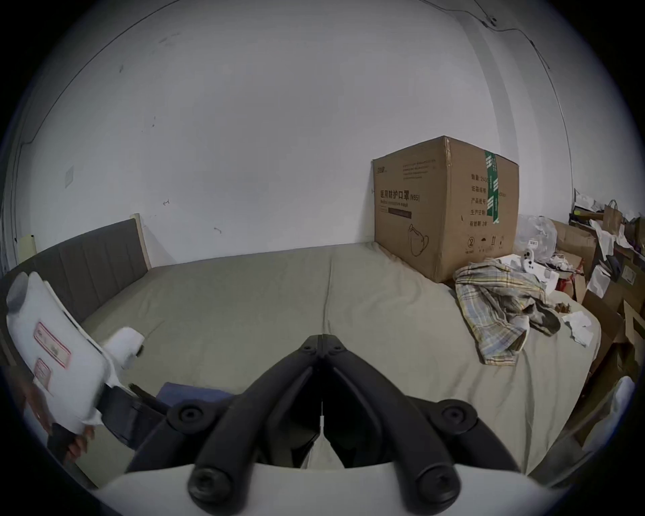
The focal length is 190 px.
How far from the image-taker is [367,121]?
0.91 m

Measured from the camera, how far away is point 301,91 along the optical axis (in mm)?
800

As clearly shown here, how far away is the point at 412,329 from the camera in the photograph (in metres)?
0.39

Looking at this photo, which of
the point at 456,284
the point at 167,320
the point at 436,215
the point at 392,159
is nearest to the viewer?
the point at 167,320

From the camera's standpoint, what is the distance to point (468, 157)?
18.09 inches

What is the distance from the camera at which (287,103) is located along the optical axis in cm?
81.8

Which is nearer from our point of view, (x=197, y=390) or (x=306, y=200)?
(x=197, y=390)

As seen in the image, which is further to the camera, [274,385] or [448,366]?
[448,366]

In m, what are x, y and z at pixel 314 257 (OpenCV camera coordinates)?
(-0.036, -0.002, 0.903)

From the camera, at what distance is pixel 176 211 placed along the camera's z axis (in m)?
0.90

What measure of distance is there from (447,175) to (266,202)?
86.6 centimetres

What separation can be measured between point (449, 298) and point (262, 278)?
65.5 cm

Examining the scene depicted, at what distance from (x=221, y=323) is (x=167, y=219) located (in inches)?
35.80

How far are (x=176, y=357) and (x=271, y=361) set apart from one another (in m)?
0.23

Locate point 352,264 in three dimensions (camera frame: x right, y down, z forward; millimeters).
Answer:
(123, 27, 784)

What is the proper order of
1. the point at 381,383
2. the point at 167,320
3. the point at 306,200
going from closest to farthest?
the point at 381,383 < the point at 167,320 < the point at 306,200

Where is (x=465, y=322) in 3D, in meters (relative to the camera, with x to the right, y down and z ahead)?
(0.359, 0.160, 0.374)

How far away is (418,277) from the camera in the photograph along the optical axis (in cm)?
63.6

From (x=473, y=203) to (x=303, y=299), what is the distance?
25.99 inches

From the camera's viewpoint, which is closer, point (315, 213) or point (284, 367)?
point (284, 367)

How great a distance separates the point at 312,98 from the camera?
82.8 centimetres

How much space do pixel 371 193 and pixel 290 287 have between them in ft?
2.50

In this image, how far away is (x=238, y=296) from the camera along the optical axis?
582 millimetres
